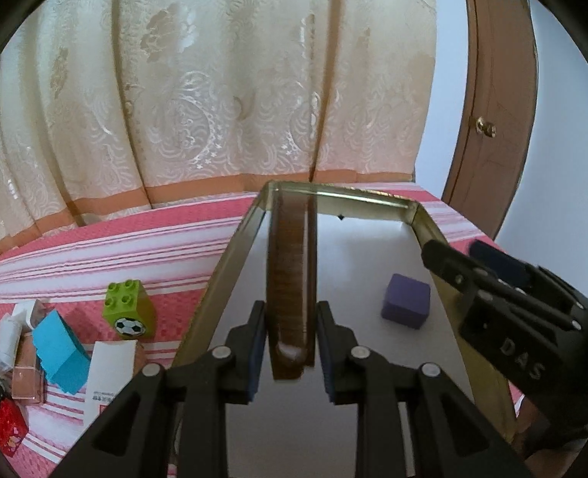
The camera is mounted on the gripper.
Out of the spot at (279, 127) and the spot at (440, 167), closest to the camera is the spot at (279, 127).
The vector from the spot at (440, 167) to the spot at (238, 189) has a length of 57.9cm.
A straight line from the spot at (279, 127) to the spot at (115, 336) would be 33.4cm long.
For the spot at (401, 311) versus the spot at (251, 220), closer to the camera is the spot at (401, 311).
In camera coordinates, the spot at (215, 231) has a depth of 27.6cm.
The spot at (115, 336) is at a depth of 14.4cm.
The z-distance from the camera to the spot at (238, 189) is 36.2cm.
